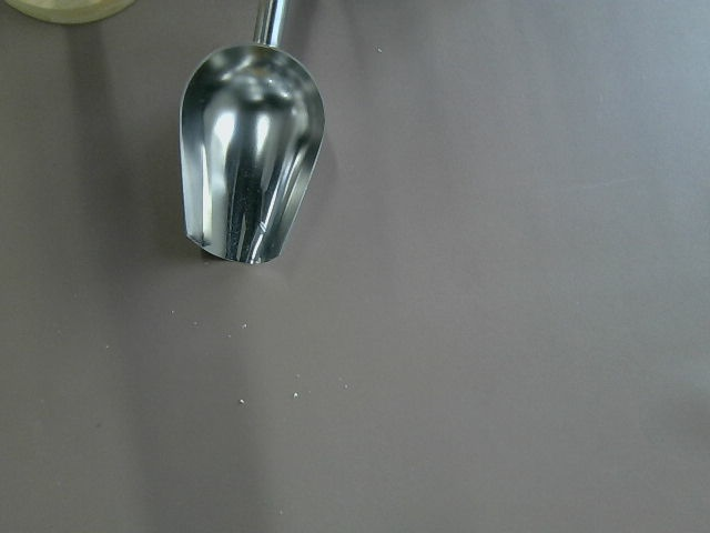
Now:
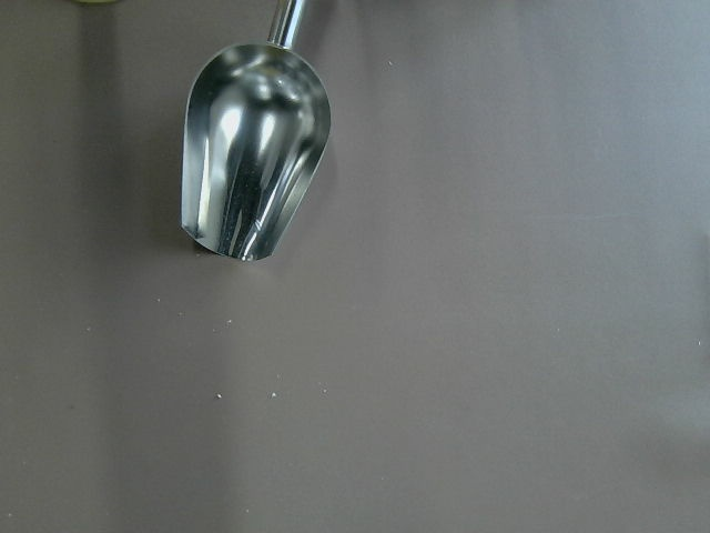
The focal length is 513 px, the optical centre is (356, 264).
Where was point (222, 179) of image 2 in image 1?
[222, 185]
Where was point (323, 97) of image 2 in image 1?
[314, 91]
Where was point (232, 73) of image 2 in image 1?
[221, 78]
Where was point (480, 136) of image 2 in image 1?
[478, 114]
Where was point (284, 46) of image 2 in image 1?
[270, 44]
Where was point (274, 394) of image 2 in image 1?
[296, 394]
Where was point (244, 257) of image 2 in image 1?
[252, 260]
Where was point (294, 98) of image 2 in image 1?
[286, 96]
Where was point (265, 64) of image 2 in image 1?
[253, 65]
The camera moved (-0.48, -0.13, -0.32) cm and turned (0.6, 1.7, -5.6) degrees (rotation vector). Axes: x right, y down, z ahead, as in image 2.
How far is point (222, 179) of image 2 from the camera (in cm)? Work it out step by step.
Match in image 1: (222, 185)
Lens distortion: small
With the camera's turn undone = (222, 185) rotated by (-0.6, -1.7, 5.6) degrees = (214, 176)
Parallax in x = 214 - 222 = -8 px, too small to triangulate
Estimated depth ~ 35.7 cm
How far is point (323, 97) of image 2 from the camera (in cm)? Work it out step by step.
Match in image 1: (314, 91)
Lens distortion: small
With the camera's turn undone = (314, 91) rotated by (-0.6, -1.7, 5.6) degrees = (316, 93)
Parallax in x = 316 - 323 = -7 px, too small to triangulate
Estimated depth ~ 34.1 cm
